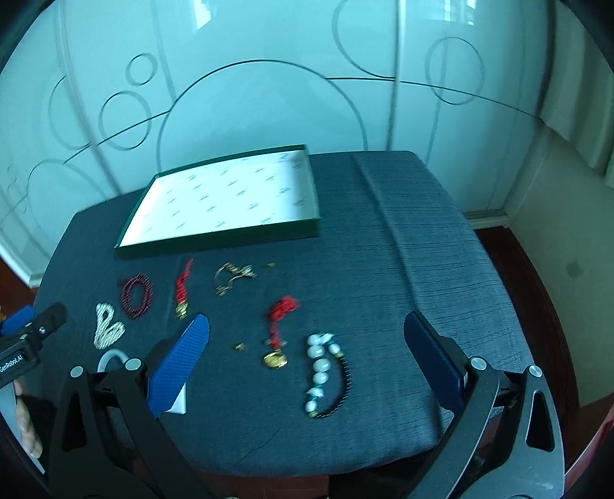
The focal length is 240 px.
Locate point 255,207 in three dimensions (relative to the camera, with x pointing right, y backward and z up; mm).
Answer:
(-83, -367, 66)

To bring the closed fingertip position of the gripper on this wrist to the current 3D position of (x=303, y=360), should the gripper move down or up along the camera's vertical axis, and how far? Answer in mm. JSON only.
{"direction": "down", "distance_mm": 75}

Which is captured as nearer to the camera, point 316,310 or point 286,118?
point 316,310

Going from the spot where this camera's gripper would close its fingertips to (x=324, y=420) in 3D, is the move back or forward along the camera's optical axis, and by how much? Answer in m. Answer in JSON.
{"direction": "forward", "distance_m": 0.048}

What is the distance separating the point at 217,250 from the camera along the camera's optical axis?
317mm

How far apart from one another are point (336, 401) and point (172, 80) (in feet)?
1.890

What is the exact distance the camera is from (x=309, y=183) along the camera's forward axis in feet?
1.251

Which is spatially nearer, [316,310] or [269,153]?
[316,310]

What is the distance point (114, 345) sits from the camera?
0.727 ft

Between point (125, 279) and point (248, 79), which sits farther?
point (248, 79)

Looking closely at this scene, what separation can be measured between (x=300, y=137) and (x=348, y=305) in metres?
0.379

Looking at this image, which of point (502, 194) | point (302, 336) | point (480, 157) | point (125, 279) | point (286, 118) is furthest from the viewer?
point (502, 194)

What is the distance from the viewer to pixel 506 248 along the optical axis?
2.543ft

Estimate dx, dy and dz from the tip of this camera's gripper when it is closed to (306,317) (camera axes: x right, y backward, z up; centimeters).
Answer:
(-0.2, -12.0, -3.8)

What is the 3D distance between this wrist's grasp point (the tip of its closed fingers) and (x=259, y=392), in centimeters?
13.4

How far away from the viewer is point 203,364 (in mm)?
215

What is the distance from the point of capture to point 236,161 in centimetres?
43.1

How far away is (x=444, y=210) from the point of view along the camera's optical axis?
0.344m

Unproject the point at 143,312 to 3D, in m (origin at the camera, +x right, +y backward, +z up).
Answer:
(-0.220, -0.253, -0.086)

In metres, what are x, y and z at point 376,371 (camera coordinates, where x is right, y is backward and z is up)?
(0.069, -0.205, -0.122)

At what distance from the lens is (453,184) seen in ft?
2.147

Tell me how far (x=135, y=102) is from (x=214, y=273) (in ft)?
1.388

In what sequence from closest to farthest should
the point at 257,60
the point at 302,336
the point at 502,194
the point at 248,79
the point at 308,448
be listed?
the point at 308,448, the point at 302,336, the point at 257,60, the point at 248,79, the point at 502,194

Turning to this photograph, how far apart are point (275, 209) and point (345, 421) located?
11.83 inches

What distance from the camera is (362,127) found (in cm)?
46.8

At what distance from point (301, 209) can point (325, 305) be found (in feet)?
0.520

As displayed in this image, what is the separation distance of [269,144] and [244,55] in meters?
0.210
